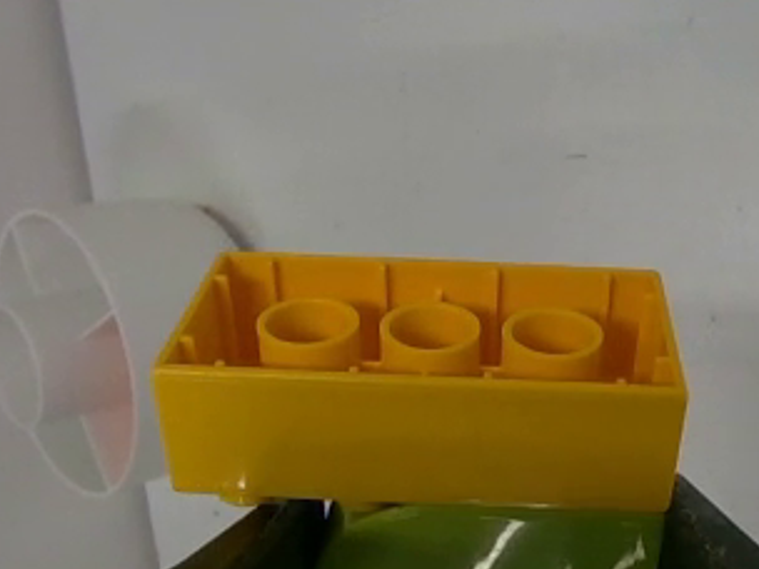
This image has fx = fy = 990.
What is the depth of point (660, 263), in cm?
36.2
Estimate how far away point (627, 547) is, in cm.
13.0
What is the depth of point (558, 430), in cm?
11.9
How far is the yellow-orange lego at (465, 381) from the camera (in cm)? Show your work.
Actual size ≈ 6.2 cm
Edge pixels: (155, 374), (684, 387)
Size in the image = sqrt((684 - 155)^2 + (387 - 374)^2) = 529 px
Distance = focal length * actual size / size in the image = 990 * 6.2 / 529 = 11.6 cm
